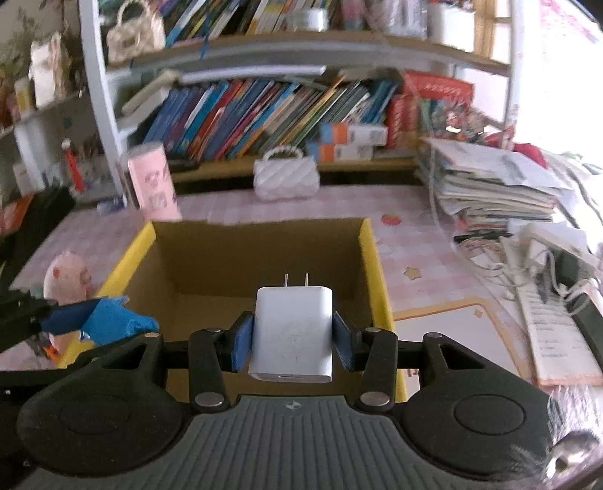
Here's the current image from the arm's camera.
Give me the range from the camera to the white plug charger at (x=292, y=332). Somewhere near 0.121 metres.
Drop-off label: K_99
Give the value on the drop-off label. K_99
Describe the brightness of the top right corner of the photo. Very bright and overexposed
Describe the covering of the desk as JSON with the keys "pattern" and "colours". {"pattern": "checked", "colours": ["pink", "white"]}
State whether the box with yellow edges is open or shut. The box is open.
